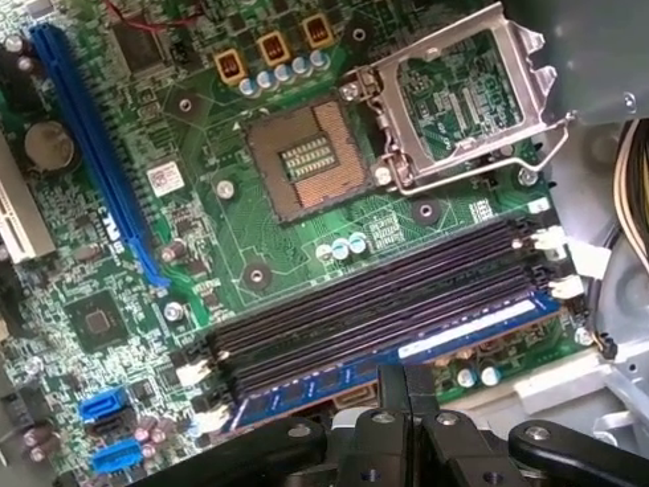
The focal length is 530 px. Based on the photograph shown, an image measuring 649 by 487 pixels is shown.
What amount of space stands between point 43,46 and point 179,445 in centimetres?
17.3

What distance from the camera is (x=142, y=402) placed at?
236 millimetres

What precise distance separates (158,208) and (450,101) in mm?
127

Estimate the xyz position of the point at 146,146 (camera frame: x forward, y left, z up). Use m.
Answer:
(0.217, 0.072, 0.040)

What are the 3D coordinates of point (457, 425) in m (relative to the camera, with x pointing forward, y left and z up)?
(0.115, -0.029, -0.040)

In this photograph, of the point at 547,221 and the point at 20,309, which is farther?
the point at 20,309

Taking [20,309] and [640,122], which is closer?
[640,122]

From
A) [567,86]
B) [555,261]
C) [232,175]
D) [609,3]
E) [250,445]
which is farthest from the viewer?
[232,175]

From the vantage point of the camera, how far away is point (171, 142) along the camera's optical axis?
0.708 ft

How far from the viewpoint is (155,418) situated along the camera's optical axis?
23.5 cm

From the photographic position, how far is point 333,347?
219 millimetres

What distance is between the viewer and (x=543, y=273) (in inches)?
7.75

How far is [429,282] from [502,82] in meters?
0.085

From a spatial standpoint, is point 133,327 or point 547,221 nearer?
point 547,221

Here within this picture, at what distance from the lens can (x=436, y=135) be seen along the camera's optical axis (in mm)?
206

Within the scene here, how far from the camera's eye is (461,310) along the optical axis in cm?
21.0

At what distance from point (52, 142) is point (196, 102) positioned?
2.34 inches

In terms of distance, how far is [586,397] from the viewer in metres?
0.234

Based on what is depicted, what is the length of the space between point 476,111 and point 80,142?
0.156 m

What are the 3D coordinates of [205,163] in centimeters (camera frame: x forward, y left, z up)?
(21.6, 4.8, 3.3)

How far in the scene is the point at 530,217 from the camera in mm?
194

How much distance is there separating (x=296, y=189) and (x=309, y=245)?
2.4cm

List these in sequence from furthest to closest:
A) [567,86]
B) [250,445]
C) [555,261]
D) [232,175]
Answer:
1. [232,175]
2. [555,261]
3. [567,86]
4. [250,445]
